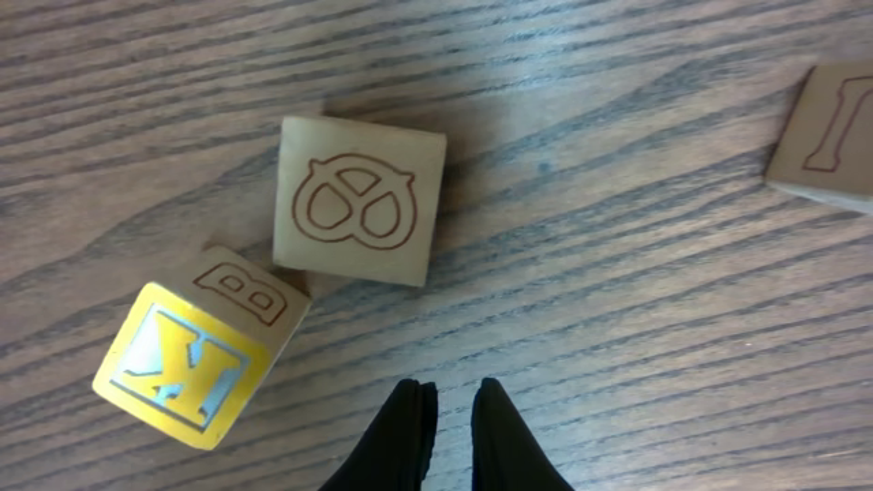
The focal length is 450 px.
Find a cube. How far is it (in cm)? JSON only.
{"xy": [210, 325], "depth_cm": 9.0}
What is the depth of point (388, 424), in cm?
7.2
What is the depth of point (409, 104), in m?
0.108
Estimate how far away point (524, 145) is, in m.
0.110
